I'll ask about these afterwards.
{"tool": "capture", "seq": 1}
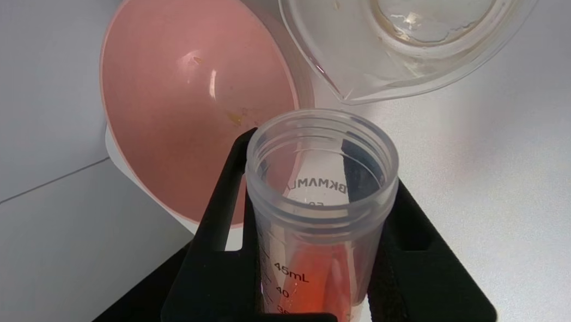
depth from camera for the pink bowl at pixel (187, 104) Roughly 27.2 centimeters.
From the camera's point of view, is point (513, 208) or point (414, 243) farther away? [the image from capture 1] Point (513, 208) is further.
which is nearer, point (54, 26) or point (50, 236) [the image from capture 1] Point (54, 26) is in front.
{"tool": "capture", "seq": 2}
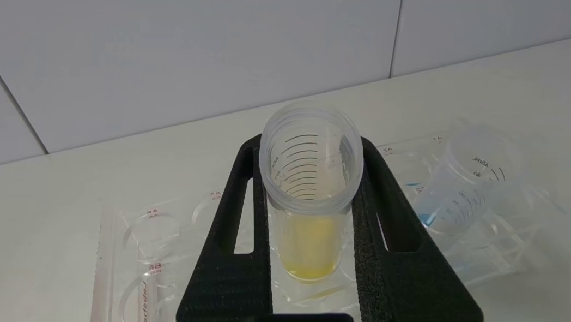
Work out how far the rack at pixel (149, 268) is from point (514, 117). roughly 39.7 centimeters
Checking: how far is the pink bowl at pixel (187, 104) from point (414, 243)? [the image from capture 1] About 22.6 centimeters.
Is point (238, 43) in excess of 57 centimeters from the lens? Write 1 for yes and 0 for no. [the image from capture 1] 0
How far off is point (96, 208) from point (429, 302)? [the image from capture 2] About 31.7 centimeters, straight-line.
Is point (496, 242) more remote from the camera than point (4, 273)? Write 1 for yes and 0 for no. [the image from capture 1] 0
